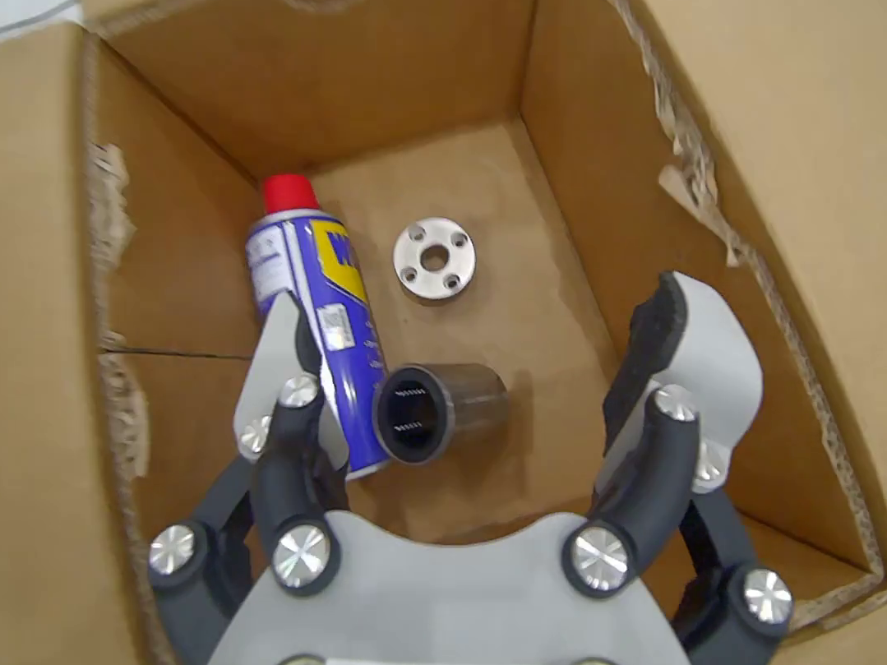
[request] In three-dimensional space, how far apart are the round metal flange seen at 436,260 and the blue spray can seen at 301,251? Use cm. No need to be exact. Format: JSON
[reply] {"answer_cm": 9}
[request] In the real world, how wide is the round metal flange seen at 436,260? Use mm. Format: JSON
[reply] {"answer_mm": 56}
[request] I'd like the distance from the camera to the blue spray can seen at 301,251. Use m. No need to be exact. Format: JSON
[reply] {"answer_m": 0.22}
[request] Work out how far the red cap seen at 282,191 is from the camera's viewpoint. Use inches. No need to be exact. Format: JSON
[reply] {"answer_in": 10}
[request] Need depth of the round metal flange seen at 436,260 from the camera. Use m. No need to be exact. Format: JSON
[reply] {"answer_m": 0.28}
